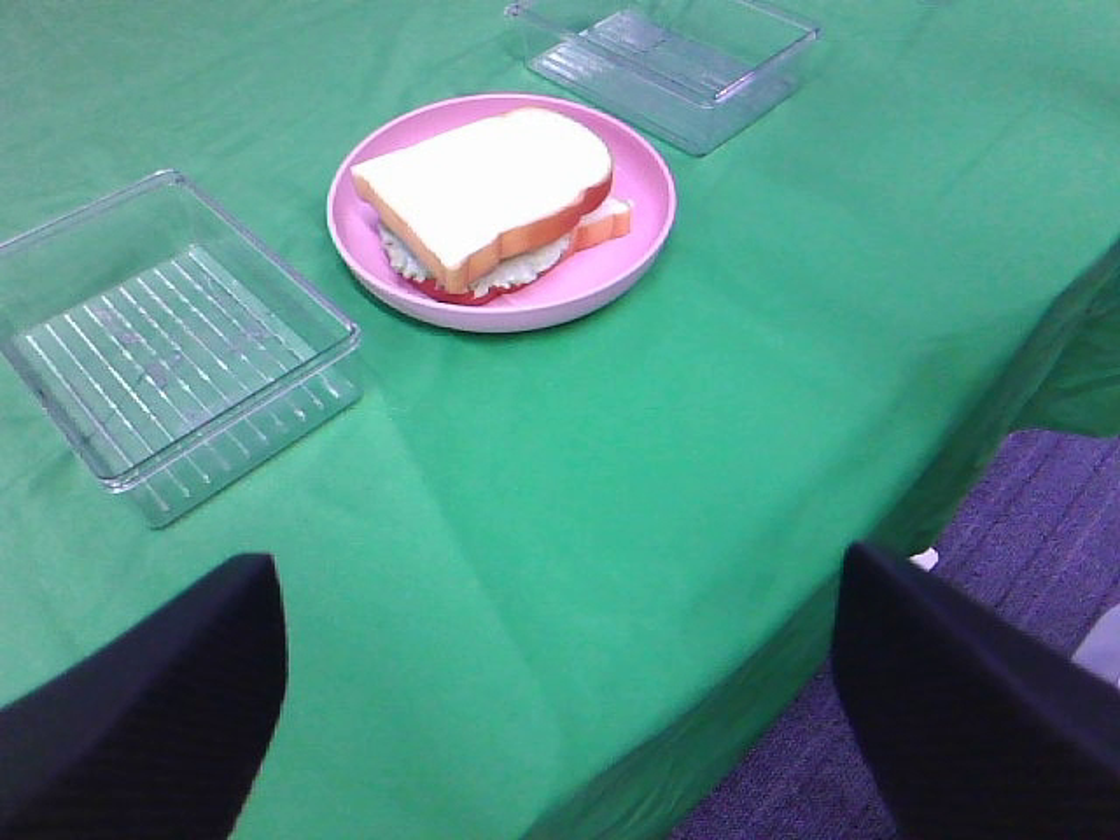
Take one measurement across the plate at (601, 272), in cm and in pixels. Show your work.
Actual size ≈ 20.7 cm
Opposite edges: (328, 212), (674, 212)
Size in pixels = 674 - 328 = 346 px
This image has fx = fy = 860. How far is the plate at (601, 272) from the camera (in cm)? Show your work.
Distance from the camera = focal length * actual size / size in pixels = 860 * 20.7 / 346 = 51.5 cm
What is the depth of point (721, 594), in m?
0.392
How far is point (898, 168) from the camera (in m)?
0.591
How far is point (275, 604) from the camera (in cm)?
11.7
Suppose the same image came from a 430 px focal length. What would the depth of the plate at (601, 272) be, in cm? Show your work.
Distance from the camera = focal length * actual size / size in pixels = 430 * 20.7 / 346 = 25.7 cm
